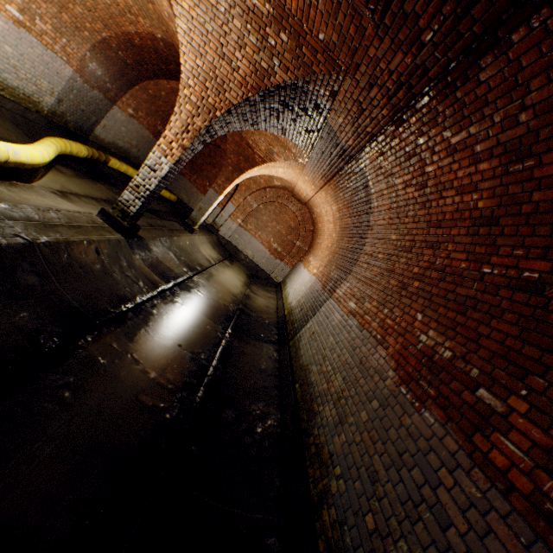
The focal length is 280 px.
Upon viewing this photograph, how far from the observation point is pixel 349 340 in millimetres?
4598

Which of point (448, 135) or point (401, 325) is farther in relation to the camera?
point (401, 325)

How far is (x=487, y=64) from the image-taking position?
7.61 feet

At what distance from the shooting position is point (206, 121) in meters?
5.34

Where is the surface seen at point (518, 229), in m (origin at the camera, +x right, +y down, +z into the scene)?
(2.13, -0.42, 2.44)

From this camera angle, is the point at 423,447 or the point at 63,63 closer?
the point at 423,447

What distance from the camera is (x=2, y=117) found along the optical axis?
692cm

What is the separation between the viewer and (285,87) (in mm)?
4602

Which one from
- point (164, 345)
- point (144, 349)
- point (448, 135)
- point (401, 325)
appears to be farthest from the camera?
point (164, 345)

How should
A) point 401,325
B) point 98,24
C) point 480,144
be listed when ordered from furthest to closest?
1. point 98,24
2. point 401,325
3. point 480,144

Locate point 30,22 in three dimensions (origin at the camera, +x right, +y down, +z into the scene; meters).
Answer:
(-5.71, -5.91, 6.42)

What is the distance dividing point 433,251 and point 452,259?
1.40 feet

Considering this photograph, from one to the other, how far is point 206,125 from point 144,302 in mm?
3604

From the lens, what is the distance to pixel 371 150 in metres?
4.94

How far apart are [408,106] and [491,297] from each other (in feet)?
8.20

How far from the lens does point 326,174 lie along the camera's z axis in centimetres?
770

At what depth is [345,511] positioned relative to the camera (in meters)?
2.52

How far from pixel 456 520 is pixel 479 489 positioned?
253 millimetres

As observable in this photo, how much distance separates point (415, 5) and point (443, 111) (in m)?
1.10

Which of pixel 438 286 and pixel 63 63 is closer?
pixel 438 286

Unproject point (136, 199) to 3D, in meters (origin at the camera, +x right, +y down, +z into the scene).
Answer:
(-2.88, -1.60, 5.71)

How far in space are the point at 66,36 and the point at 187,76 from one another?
5.09 metres

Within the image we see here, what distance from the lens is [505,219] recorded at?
8.49 ft
